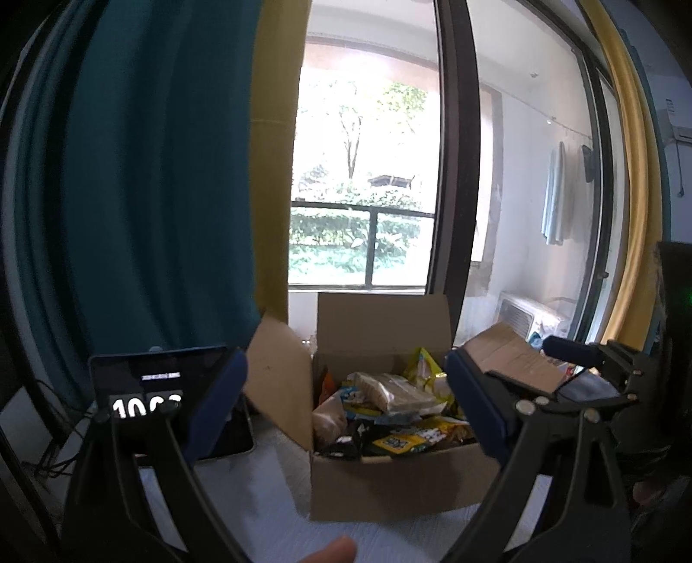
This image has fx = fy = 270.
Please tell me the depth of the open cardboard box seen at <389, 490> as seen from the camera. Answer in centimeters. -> I'd estimate 22.3cm.
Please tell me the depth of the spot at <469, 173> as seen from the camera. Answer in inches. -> It's 18.7in away.
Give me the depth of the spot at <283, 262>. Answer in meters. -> Close to 0.366m.
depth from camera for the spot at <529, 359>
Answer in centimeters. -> Its depth is about 34.6cm.
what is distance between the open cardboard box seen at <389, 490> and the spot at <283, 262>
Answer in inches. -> Close to 12.7in.
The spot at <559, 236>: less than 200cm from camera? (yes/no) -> Yes
